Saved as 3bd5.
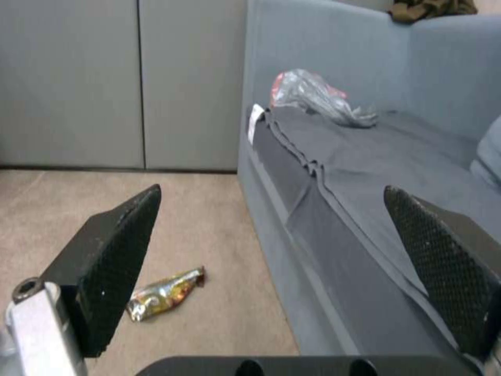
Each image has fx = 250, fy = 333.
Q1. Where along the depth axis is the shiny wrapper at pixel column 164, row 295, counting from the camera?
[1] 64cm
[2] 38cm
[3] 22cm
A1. 1

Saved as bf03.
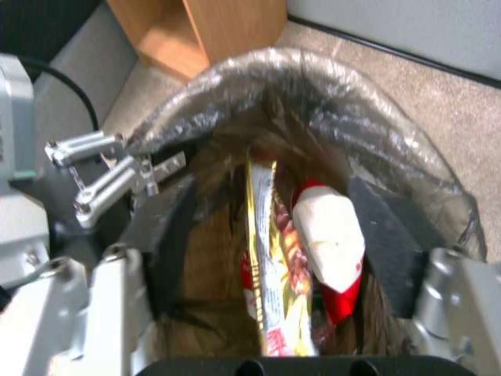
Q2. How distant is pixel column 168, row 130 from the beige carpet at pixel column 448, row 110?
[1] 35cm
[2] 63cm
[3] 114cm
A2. 2

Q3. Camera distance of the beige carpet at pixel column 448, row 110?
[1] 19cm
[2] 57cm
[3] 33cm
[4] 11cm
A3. 2

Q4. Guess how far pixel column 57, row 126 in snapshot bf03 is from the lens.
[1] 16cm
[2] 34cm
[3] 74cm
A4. 3

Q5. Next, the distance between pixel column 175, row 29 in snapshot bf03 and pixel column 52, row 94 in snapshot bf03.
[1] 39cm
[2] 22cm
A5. 1

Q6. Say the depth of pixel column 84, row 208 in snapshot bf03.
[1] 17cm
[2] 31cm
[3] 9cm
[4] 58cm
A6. 1

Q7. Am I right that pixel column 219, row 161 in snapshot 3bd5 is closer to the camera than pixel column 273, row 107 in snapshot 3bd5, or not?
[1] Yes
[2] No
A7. 2

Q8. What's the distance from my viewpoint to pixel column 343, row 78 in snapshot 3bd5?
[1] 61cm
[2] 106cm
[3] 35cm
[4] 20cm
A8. 2

